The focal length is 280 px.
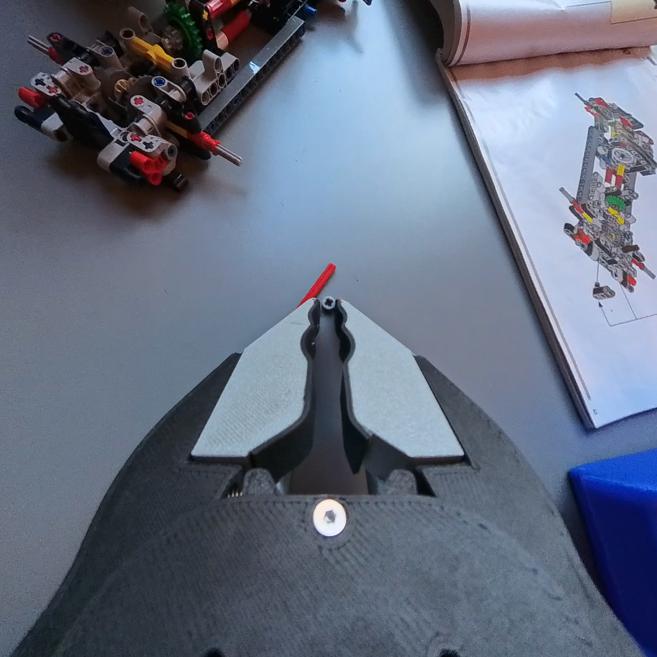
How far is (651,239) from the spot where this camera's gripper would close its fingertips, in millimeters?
225

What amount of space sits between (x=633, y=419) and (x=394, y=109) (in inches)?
9.60

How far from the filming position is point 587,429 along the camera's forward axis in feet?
0.51

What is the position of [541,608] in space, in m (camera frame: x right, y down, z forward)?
(0.031, 0.041, 0.040)

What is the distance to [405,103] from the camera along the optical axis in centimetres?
19.3

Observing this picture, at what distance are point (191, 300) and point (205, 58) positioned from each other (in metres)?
0.13

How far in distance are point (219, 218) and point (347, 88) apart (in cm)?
13.1

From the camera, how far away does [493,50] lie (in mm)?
191

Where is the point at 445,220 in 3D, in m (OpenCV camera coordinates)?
(0.074, -0.069, 0.176)

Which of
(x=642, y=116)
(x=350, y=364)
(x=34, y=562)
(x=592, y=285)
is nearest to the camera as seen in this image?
(x=350, y=364)

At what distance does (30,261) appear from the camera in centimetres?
14.3

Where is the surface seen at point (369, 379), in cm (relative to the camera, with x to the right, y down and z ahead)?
(1.3, 1.6, 8.6)

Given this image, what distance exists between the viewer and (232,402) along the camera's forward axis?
0.253ft

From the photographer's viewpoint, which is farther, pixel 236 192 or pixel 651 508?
pixel 236 192

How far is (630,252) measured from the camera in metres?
0.18

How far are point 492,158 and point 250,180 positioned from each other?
160 millimetres

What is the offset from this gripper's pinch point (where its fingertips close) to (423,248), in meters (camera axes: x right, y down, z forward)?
(0.059, -0.035, 0.017)

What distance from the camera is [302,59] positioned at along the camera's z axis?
0.19m

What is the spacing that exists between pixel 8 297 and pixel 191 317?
88mm

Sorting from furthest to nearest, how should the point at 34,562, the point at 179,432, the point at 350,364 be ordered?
the point at 34,562
the point at 350,364
the point at 179,432

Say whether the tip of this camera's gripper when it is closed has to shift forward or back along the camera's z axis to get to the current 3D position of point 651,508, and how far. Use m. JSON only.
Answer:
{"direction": "back", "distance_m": 0.055}

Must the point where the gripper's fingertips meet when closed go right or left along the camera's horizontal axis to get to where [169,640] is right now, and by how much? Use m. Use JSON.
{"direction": "left", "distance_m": 0.021}

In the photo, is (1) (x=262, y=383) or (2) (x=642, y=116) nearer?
(1) (x=262, y=383)

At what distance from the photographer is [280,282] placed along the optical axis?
155mm

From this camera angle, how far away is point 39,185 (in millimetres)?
152

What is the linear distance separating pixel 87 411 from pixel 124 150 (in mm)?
130

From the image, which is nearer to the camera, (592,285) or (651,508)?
(651,508)
